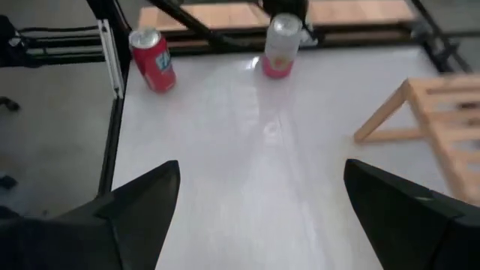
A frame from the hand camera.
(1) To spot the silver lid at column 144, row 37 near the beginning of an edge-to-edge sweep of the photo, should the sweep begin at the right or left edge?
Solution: left
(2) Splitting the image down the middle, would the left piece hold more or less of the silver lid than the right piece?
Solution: more
